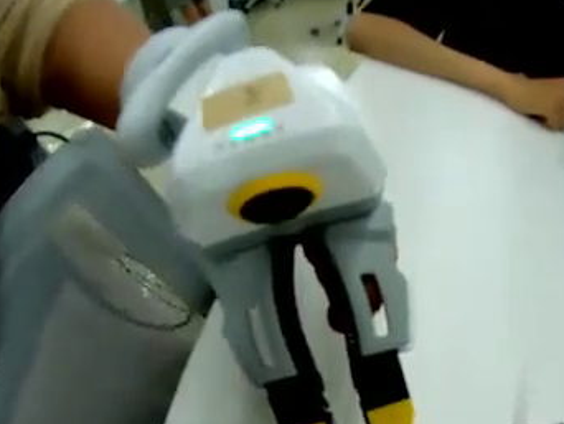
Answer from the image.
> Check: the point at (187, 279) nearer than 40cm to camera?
Yes.
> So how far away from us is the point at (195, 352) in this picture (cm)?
24.0cm.
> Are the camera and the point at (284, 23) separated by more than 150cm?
Yes.
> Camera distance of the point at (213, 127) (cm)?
9.1cm.
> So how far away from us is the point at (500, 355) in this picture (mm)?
199mm.
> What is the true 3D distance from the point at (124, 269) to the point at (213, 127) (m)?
0.251m.
